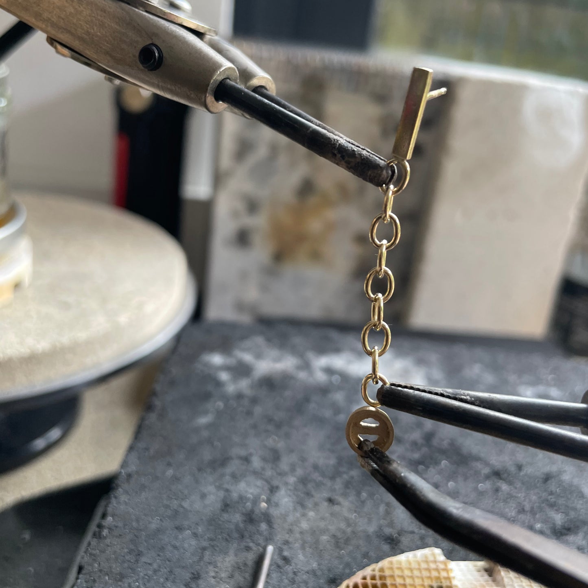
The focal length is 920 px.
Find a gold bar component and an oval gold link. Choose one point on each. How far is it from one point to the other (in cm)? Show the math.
Gold bar component: at (413, 111), depth ≈ 14.5 cm
Oval gold link: at (375, 363), depth ≈ 15.8 cm
Offset across the image ≈ 4.1 cm
Depth offset = 15.8 - 14.5 = 1.3 cm
Straight-line distance = √(offset across the image² + depth offset²) = √(4.1² + 1.3²) = 4.3 cm
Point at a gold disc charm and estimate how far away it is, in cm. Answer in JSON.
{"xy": [369, 428], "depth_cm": 16.2}
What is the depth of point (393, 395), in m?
0.155
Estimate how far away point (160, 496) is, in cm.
22.8
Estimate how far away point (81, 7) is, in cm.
16.1
